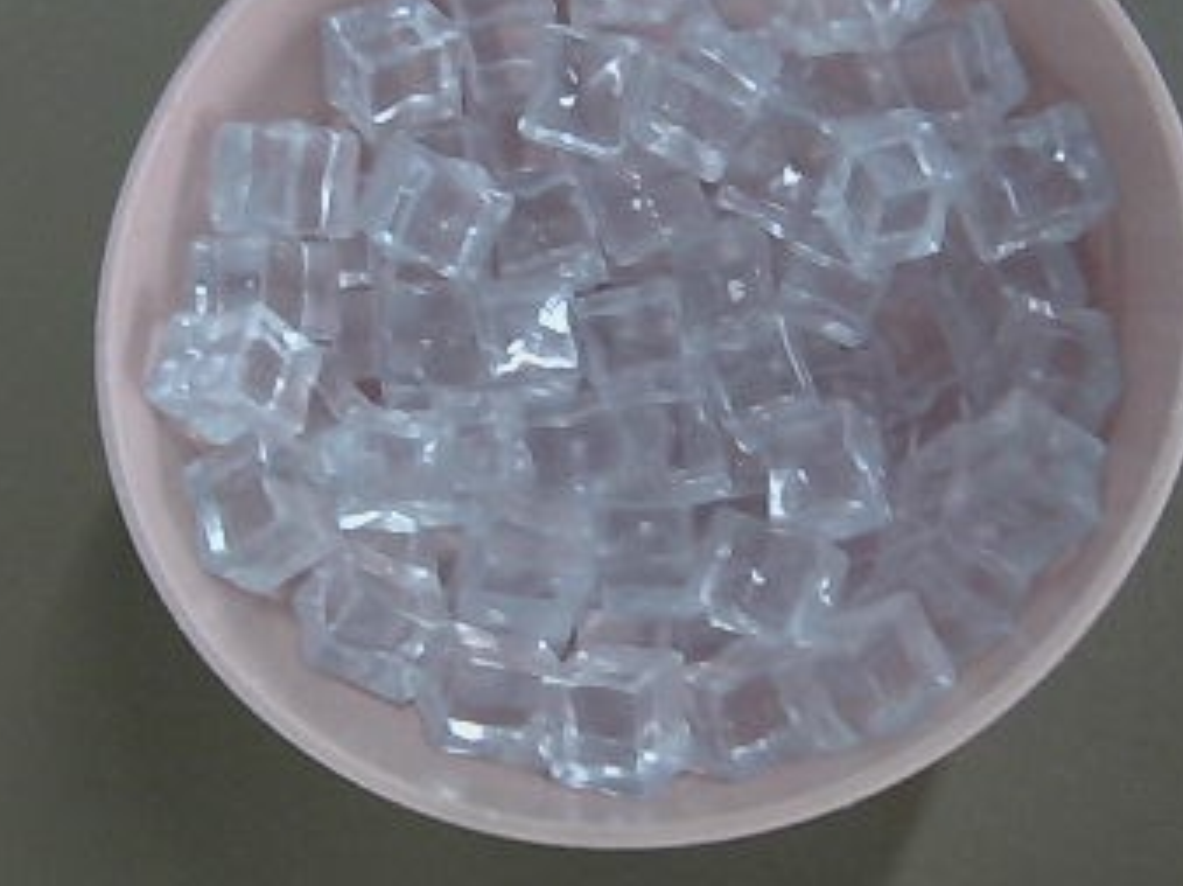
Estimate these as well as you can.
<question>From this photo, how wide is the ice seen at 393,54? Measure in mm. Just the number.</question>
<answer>30</answer>
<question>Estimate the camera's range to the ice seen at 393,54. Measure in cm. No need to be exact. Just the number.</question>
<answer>33</answer>
